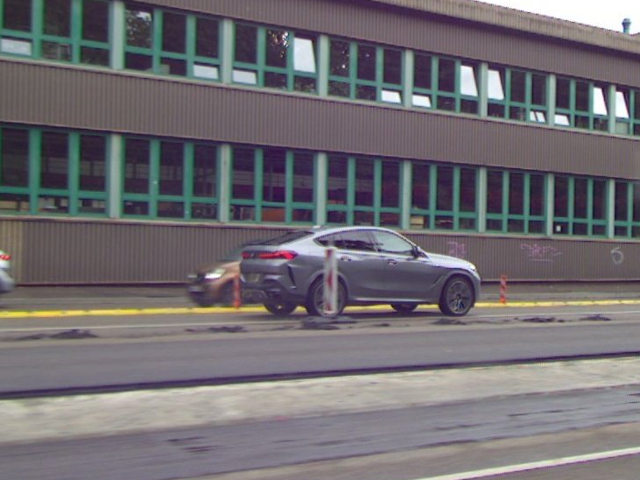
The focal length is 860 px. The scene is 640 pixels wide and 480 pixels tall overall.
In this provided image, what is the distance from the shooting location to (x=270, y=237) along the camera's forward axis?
14946 mm

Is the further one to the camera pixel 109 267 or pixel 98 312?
pixel 109 267

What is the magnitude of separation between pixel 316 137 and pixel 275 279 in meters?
15.1

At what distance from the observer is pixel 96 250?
85.0 ft

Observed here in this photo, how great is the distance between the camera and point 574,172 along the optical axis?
4192 cm

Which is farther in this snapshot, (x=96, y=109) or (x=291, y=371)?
(x=96, y=109)

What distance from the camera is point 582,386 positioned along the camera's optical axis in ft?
27.9

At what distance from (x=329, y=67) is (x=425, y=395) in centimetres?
2320

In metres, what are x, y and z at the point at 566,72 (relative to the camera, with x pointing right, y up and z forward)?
(10.26, 6.72, 35.89)

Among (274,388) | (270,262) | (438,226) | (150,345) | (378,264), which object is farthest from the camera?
(438,226)

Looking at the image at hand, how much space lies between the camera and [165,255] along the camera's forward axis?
27.0 m

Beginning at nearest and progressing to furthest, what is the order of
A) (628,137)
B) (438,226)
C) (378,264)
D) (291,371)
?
(291,371) → (378,264) → (438,226) → (628,137)

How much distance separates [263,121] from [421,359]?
767 inches

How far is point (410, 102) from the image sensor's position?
104 feet

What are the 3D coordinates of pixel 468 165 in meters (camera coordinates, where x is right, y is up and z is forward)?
(6.80, 3.30, 39.39)

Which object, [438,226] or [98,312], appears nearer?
[98,312]

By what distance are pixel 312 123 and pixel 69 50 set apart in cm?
833

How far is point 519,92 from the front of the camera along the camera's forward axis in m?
37.0

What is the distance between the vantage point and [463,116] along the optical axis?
1295 inches

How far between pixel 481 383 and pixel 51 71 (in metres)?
19.7

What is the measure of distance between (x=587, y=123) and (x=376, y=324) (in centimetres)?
2712

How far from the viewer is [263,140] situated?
29.2m

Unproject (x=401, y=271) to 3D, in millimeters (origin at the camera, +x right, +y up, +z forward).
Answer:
(1515, -577, 16101)
